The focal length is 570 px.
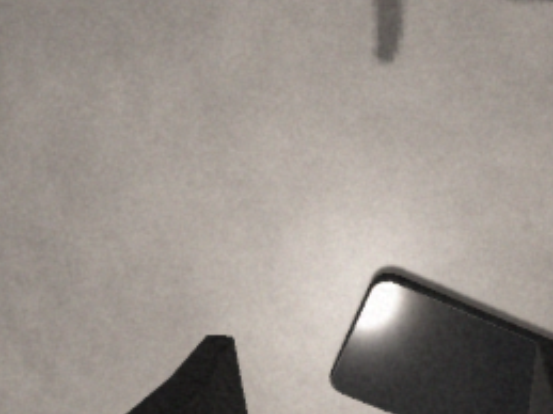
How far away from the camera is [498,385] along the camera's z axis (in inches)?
10.07

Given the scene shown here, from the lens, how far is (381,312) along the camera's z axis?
0.262m

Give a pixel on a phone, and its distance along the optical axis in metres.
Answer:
(451,365), 0.260 metres

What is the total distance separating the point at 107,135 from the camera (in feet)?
0.943

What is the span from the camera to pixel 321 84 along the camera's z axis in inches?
9.78

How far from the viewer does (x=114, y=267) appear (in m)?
0.310

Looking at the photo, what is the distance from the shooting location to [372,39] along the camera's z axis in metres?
0.236

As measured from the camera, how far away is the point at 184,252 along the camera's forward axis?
0.293 metres

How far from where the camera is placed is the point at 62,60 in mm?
284
